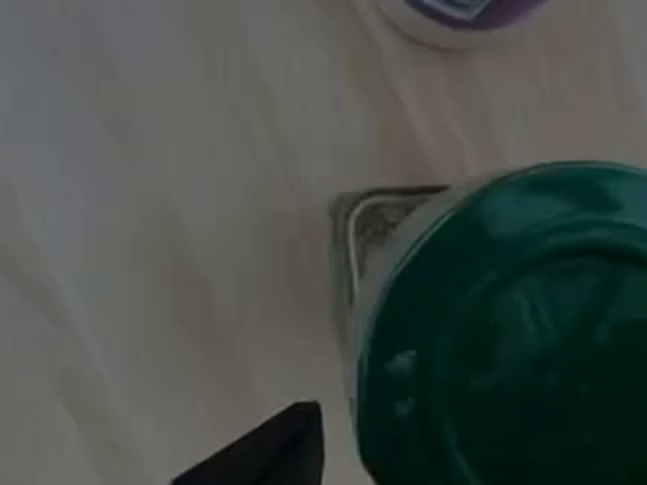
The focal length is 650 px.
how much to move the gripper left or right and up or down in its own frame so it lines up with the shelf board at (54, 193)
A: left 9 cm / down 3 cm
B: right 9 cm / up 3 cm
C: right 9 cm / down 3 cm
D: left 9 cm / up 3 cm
D: left 9 cm / up 3 cm
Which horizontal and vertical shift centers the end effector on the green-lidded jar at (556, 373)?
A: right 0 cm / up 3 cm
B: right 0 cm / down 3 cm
A: right 0 cm / up 3 cm
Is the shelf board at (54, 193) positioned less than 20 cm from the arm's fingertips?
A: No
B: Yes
B: Yes
